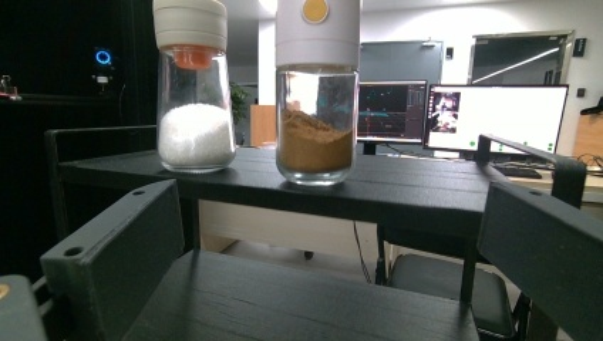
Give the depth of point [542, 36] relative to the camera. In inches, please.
121.9 in.

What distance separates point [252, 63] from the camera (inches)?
183.3 in.

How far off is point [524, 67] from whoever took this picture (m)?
3.188 m.

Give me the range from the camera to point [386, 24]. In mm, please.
3596 mm.

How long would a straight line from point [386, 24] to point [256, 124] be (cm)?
204.6 cm.

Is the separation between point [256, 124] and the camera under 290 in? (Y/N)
Y.

